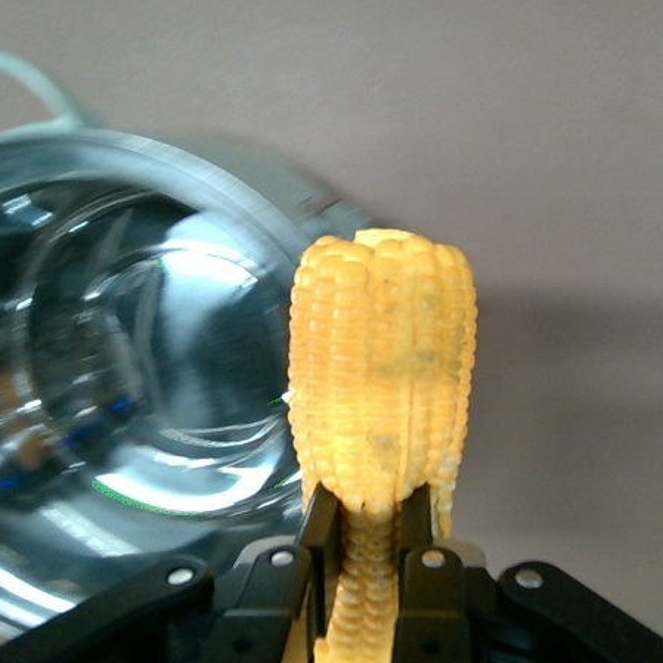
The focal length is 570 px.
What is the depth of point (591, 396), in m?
0.368
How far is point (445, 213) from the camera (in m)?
0.349
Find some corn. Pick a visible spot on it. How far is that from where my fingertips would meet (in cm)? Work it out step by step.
Where the fingertips would meet: at (375, 518), depth: about 16.4 cm
Corn: at (381, 359), depth: about 14.2 cm
Ahead = object depth - fingertip depth = 14.2 - 16.4 = -2.2 cm
Right of the fingertips: about 0.3 cm
Down from the fingertips: about -4.8 cm
Distance = sqrt(ahead^2 + right^2 + down^2) = sqrt((-2.2)^2 + 0.3^2 + (-4.8)^2) = 5.3 cm
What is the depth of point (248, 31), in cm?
33.2
